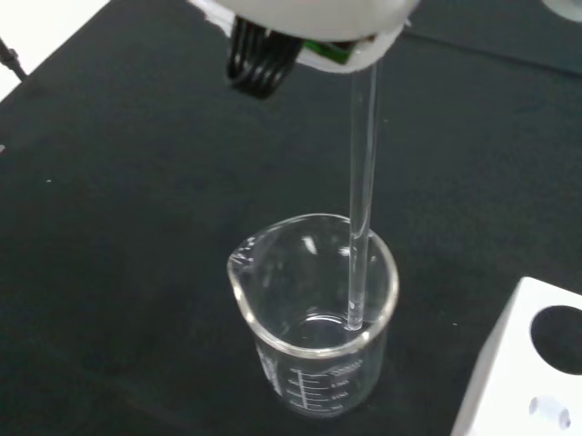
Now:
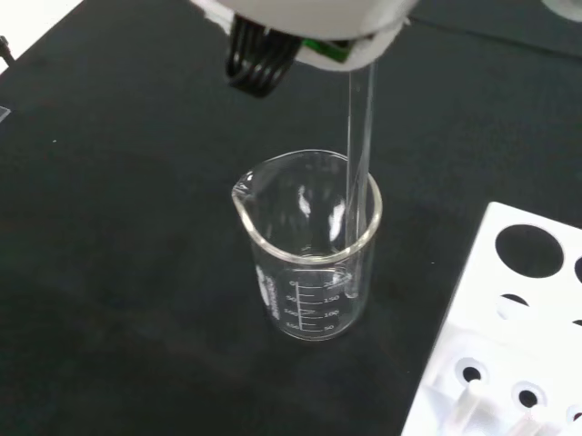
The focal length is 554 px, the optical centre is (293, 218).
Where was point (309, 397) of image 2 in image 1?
out of view
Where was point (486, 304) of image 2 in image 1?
[519, 409]
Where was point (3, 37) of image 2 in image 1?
[12, 50]
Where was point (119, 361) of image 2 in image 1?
out of view
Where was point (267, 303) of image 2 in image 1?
[269, 378]
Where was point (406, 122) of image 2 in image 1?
[425, 158]
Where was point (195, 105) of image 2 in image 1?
[196, 139]
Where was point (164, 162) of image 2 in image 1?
[161, 203]
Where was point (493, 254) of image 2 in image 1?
[527, 345]
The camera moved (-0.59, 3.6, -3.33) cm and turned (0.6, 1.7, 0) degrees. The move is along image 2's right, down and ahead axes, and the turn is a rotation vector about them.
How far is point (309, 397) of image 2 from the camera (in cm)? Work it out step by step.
Match in image 1: out of view, so can't triangulate
Depth ≈ 31.0 cm
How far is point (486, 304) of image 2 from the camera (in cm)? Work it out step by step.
Match in image 1: (519, 409)
Lens distortion: small
Corrected for the turn = (519, 409) rotated by (-0.6, -1.7, 0) degrees = (501, 413)
Parallax in y = 413 − 304 = 109 px
Pixels from centre = 413 − 218 = 195 px
Depth = (focal length × move down − pixels from centre × move ahead) / parallax = (554 × 3.6 − 195 × (-3.33)) / 109 = (1994.4 − (-649.35)) / 109 = 2643.75 / 109 = 24.3 cm
